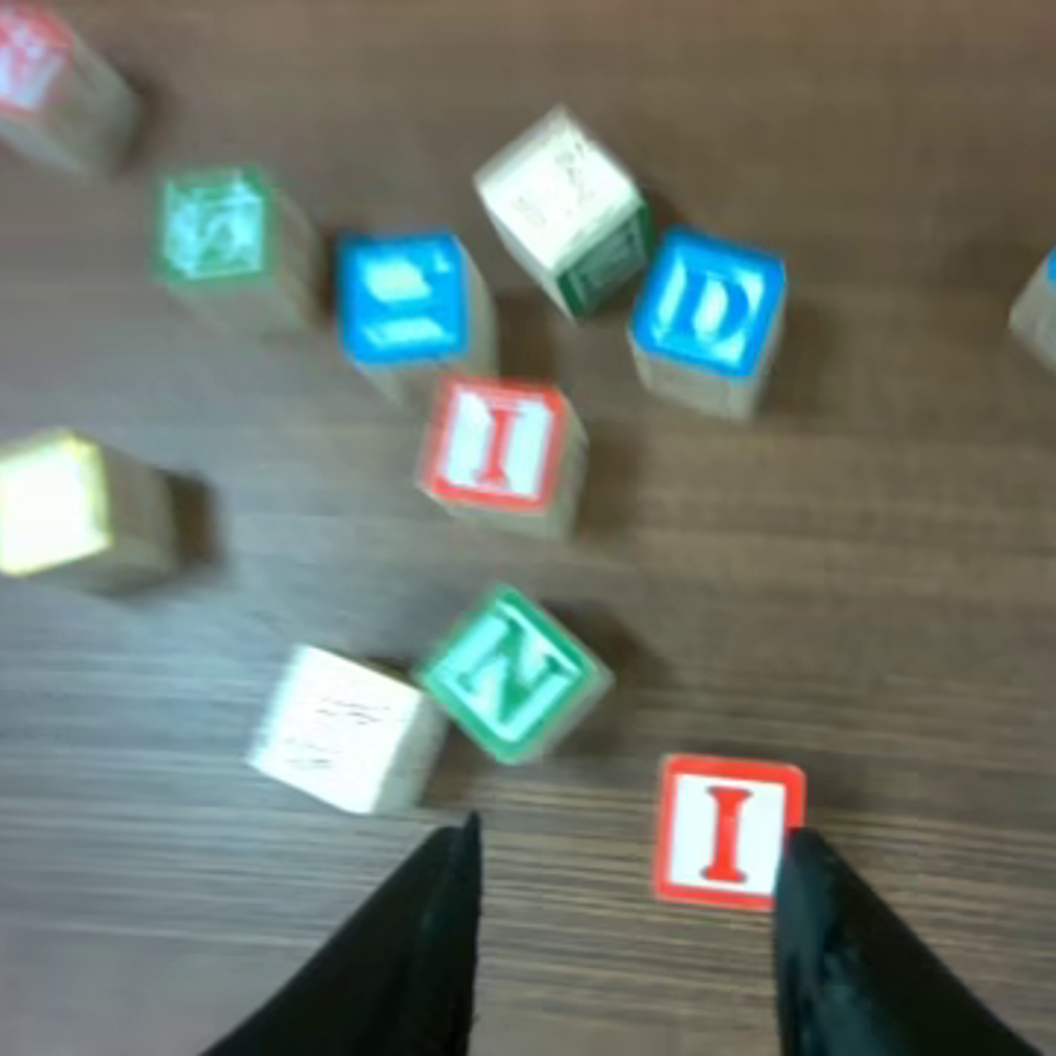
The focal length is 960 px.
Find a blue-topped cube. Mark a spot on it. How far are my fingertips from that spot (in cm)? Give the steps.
Where the fingertips would meet: pixel (625, 874), depth ≈ 9.5 cm
Blue-topped cube: pixel (711, 306), depth ≈ 22.4 cm
Ahead = object depth − fingertip depth = 22.4 − 9.5 = 12.9 cm
Right of the fingertips ≈ 2.0 cm
Down from the fingertips ≈ -8.6 cm
Straight-line distance = √(ahead² + right² + down²) = √(12.9² + 2.0² + (-8.6)²) = 15.6 cm
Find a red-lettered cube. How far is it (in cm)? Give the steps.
Position in the image: (731, 811)
Opposite edges: (721, 904), (735, 761)
Apparent size = √((735 − 721)² + (904 − 761)²) = 144 px
True size ≈ 2.9 cm
Depth = focal length × true size / apparent size = 960 × 2.9 / 144 = 19.3 cm
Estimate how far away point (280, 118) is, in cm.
28.6
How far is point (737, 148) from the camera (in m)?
0.266
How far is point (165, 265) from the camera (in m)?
0.245
